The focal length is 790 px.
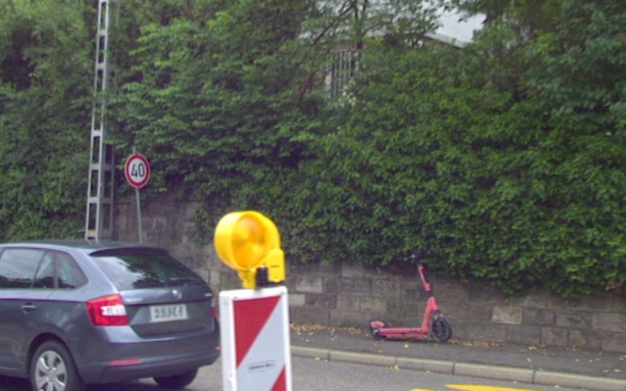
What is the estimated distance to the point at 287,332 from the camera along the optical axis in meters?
6.57

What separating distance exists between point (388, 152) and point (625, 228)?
3.15 meters

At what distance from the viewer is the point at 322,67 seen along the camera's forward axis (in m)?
12.4

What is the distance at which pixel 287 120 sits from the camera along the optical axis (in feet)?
42.3

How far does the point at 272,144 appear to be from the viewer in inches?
505

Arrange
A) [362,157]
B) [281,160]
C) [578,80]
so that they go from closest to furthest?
[578,80] < [362,157] < [281,160]

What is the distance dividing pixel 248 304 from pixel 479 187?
5.49 meters

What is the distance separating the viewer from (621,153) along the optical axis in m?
9.84

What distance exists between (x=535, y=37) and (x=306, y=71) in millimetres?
4146

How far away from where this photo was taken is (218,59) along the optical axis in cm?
1327

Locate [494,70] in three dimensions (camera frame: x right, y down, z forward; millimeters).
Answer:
(2246, -1544, 10743)

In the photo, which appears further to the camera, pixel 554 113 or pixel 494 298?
pixel 494 298

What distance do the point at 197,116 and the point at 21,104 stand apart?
5.33m

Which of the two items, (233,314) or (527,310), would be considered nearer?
(233,314)

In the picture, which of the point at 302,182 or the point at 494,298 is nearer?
the point at 494,298

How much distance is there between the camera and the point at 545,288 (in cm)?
1090

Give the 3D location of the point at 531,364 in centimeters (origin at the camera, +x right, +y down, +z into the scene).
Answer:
(247, 191, 972)

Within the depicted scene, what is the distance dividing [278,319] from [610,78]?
561 cm

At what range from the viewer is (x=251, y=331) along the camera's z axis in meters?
6.08

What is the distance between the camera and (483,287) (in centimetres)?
1129

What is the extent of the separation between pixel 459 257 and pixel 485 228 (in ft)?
1.78

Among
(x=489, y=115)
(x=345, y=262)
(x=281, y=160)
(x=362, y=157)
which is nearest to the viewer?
(x=489, y=115)

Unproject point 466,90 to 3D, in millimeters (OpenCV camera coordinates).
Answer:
(1948, -1317, 10911)
